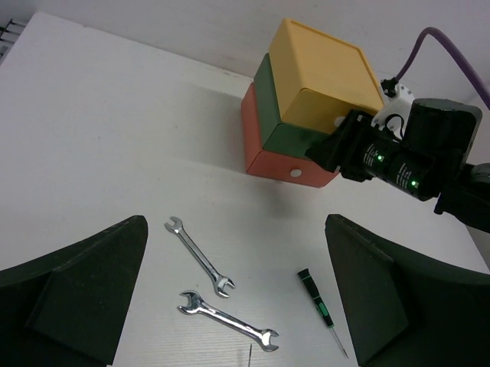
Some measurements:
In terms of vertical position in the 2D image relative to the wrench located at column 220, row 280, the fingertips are further up.
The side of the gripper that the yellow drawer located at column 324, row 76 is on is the right.
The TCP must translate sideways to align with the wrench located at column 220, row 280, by 3 centimeters to the left.
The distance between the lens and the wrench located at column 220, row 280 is 44 centimeters.
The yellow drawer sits 47 centimeters from the camera.
